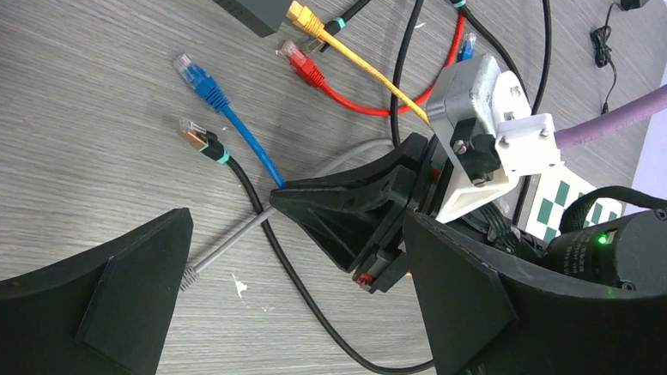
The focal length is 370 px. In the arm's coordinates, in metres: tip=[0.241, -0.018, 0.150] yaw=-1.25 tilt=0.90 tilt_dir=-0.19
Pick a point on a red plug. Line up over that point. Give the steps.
Red plug: at (306, 69)
Spot straight below the gripper: (195, 174)
Gap right in the picture ≈ 0.086 m
Gap up in the picture ≈ 0.079 m
Picture right, in the arm's axes = (cos(yaw), sin(yaw)) = (cos(-1.25), sin(-1.25)) = (0.315, -0.949)
Picture up, in the arm's axes = (-sin(yaw), cos(yaw)) = (0.949, 0.315)
Move = gap right × picture right + gap up × picture up = 0.086 × (0.315, -0.949) + 0.079 × (0.949, 0.315) = (0.102, -0.057) m
Target = tip + move = (0.241, -0.018) + (0.102, -0.057) = (0.343, -0.075) m
Length of the move = √(0.102² + (-0.057)²) = 0.117 m
Lined up to begin with (within 0.02 m)? 0.117 ≥ 0.02, so no
